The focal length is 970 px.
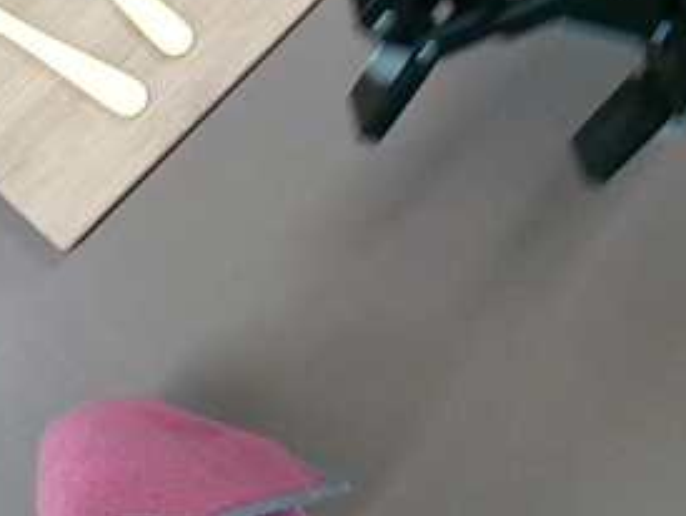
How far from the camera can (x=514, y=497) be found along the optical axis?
0.61 m

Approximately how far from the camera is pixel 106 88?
0.56 metres

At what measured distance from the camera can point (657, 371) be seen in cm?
65.6

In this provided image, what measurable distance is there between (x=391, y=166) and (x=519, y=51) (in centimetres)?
12.3

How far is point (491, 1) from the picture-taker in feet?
1.03

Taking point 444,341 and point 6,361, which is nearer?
point 6,361

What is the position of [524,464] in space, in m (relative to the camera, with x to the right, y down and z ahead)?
(0.109, 0.126, 0.620)

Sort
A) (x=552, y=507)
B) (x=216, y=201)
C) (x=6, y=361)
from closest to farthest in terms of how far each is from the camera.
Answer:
1. (x=6, y=361)
2. (x=216, y=201)
3. (x=552, y=507)

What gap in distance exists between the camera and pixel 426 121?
24.82 inches

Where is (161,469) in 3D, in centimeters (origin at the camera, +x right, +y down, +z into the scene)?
(-4.4, 5.1, 23.2)

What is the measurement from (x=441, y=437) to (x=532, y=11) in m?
0.35

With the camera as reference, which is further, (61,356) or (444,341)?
(444,341)

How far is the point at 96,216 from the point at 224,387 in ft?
0.41

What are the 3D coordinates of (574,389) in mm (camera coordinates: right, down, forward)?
(142, 82, 637)

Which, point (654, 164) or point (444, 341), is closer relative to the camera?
point (444, 341)

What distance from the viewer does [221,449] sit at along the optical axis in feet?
0.81

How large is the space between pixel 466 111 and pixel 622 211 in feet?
0.40

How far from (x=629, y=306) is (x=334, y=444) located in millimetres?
217

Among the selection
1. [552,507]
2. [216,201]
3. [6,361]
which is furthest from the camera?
[552,507]

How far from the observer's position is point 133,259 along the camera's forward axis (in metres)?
0.56

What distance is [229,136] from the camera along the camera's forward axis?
1.934 ft

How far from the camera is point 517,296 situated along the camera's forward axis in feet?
2.08

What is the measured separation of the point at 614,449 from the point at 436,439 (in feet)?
0.39
